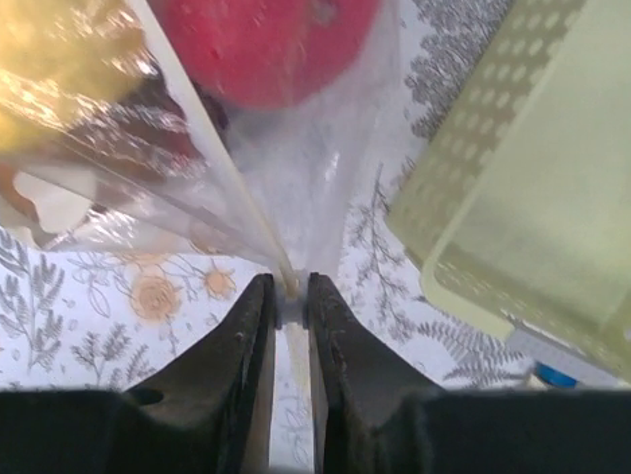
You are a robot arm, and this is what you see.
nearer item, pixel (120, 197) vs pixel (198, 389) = Pixel (198, 389)
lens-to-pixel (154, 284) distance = 339 millimeters
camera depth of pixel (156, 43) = 117 millimeters
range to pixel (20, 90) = 125 millimeters
